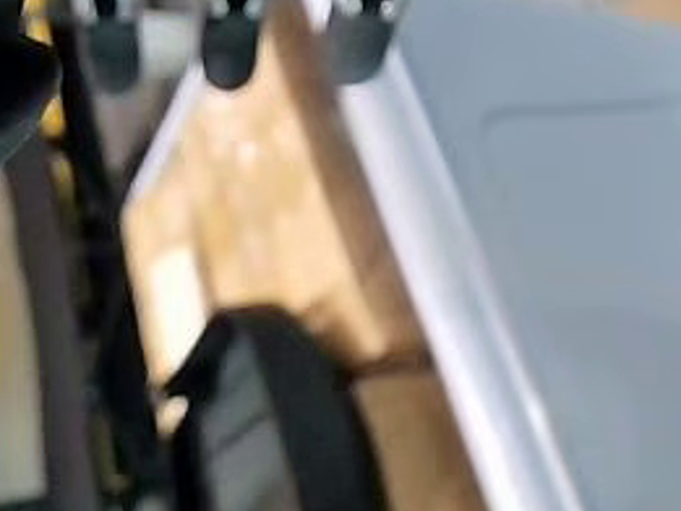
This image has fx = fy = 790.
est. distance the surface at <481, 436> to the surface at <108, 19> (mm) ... 287
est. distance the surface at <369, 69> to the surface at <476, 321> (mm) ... 245
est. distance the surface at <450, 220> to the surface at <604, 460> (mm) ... 126
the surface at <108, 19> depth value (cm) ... 14.5
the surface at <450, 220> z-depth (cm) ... 42.9
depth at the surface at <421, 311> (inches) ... 15.9
